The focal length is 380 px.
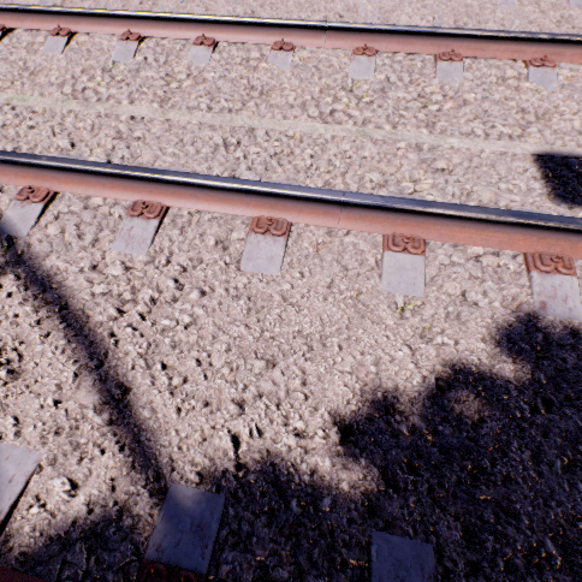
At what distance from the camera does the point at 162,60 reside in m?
3.76

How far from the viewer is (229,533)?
54.7 inches

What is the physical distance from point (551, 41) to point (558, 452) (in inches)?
144

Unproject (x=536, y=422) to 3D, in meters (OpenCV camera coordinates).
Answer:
(1.04, 0.57, 1.72)

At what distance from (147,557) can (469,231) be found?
86.6 inches

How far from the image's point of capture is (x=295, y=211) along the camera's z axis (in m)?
2.34

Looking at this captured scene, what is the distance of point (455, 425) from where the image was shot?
1696 mm

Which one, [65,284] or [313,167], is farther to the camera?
[313,167]

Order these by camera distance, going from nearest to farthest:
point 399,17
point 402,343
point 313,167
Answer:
1. point 402,343
2. point 313,167
3. point 399,17

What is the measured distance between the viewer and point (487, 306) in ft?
6.83

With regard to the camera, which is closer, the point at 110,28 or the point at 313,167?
the point at 313,167

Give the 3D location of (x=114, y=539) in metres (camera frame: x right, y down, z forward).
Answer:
(-0.65, 0.92, 1.35)

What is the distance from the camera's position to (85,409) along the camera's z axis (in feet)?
5.38

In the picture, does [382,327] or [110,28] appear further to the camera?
[110,28]

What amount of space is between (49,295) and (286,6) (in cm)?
445

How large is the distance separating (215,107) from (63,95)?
1.48 m

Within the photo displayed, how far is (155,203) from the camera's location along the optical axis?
2.36m

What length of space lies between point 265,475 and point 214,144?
243 cm

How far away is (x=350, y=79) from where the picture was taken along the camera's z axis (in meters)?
3.60

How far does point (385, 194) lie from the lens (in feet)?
8.47

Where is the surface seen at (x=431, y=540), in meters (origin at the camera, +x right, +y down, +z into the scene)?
(0.51, 0.91, 1.43)

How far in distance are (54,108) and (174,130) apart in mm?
1240

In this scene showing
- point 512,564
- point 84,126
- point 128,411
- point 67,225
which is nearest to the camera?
point 512,564
